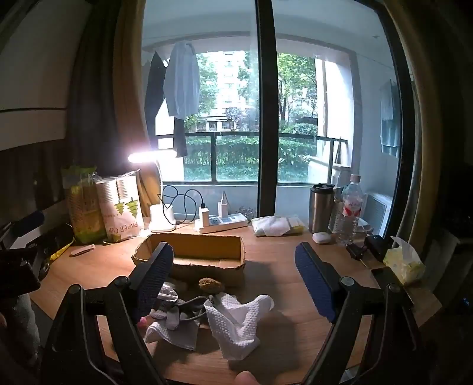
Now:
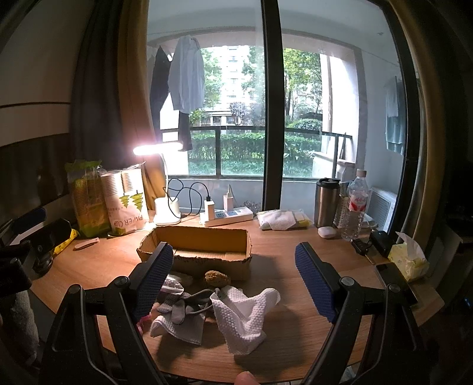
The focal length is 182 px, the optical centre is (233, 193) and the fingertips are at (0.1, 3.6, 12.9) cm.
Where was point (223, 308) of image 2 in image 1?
[216, 314]
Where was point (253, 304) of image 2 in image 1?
[246, 310]
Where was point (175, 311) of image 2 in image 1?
[169, 317]
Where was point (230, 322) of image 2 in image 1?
[223, 329]
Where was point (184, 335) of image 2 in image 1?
[178, 341]
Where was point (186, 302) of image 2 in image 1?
[180, 308]
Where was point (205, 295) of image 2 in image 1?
[199, 302]
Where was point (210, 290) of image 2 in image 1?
[203, 297]
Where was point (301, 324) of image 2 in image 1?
[296, 329]
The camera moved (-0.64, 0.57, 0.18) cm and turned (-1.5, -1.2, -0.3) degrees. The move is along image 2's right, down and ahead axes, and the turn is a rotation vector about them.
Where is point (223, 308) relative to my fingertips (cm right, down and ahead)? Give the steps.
Same point in image 1: (216, 314)
Lens distortion: too large to triangulate
Estimated depth ≈ 24.2 cm
Right of the camera ≈ -1.6 cm
Down from the camera ≈ 17.7 cm
Offset = (right, down, depth) − fingertips = (-1.6, 17.7, 24.2) − (0.1, 3.6, 12.9) = (-1.7, 14.1, 11.3) cm
Between the fingers? no
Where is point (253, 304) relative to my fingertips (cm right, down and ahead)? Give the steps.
Same point in image 1: (246, 310)
Lens distortion: too large to triangulate
Estimated depth ≈ 26.2 cm
Right of the camera ≈ 3.2 cm
Down from the camera ≈ 18.4 cm
Offset = (right, down, depth) − fingertips = (3.2, 18.4, 26.2) − (0.1, 3.6, 12.9) = (3.1, 14.8, 13.3) cm
Between the fingers? no
